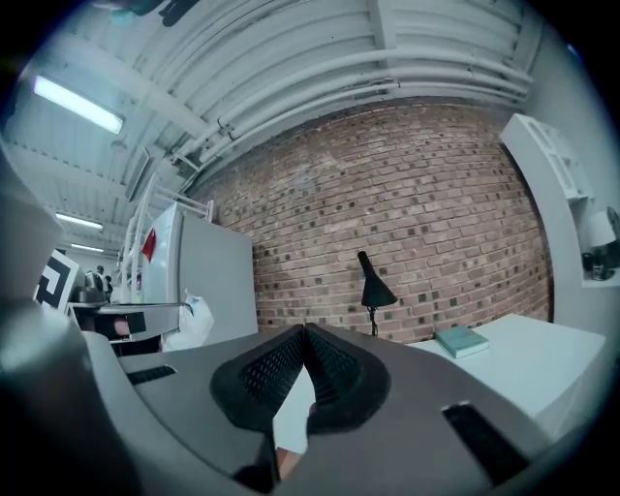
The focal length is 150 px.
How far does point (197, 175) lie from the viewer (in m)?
1.308

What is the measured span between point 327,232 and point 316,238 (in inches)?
3.05

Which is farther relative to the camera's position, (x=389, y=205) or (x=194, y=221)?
(x=389, y=205)

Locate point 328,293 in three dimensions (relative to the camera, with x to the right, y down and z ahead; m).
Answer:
(0.108, 0.222, 0.771)

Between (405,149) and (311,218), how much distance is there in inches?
29.29

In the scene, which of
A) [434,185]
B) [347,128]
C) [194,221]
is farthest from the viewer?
[347,128]

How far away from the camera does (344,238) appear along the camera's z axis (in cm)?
78.2

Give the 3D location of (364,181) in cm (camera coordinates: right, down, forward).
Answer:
(32.5, -41.0, 77.7)

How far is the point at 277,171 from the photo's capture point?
40.17 inches

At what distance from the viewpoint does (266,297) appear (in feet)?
2.965

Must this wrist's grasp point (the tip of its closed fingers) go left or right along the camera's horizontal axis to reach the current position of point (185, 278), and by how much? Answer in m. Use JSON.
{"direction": "left", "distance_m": 0.492}

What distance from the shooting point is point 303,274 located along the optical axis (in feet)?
2.746

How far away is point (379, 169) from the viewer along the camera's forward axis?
2.471ft

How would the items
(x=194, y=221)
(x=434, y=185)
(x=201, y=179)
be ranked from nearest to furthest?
(x=194, y=221) → (x=434, y=185) → (x=201, y=179)

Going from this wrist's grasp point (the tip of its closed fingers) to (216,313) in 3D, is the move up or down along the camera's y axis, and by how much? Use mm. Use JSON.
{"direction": "down", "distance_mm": 233}

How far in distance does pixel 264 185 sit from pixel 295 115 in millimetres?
657

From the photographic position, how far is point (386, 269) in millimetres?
685

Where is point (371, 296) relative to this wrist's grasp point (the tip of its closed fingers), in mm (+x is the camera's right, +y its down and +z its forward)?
(235, 111, 393)

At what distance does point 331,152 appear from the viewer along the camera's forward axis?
878 mm

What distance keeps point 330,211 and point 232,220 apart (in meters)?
0.829

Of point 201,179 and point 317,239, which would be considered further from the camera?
point 201,179

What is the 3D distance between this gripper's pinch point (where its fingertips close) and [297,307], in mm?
765

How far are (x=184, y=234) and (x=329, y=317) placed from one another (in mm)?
801

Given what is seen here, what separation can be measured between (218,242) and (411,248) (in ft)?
3.197

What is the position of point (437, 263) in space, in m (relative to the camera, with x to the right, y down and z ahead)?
(0.639, 0.055, 0.592)

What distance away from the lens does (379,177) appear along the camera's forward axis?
74.8cm

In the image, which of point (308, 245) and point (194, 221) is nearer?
point (194, 221)
